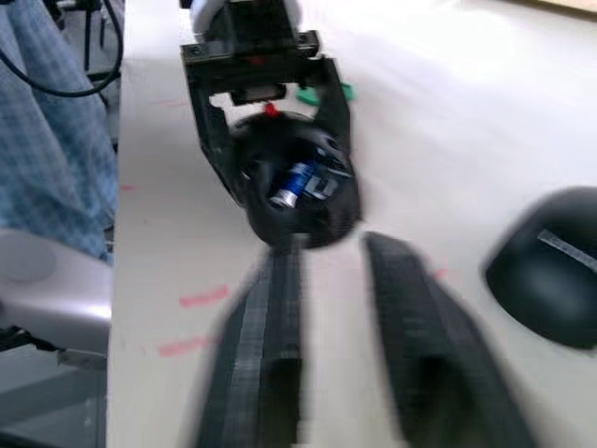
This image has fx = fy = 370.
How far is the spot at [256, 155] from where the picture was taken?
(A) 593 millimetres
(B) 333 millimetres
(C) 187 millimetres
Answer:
C
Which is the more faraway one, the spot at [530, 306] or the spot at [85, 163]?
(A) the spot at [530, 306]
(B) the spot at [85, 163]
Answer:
B
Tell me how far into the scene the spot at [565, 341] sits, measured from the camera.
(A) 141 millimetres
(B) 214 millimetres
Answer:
A
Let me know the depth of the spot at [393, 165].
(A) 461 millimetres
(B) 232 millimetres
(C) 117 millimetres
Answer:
B
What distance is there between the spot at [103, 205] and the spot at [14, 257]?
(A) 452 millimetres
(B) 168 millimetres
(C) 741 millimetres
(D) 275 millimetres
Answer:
C
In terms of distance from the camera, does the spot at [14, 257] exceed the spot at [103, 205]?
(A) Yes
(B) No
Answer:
B
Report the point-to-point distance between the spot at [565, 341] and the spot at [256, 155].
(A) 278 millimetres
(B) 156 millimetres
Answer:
B
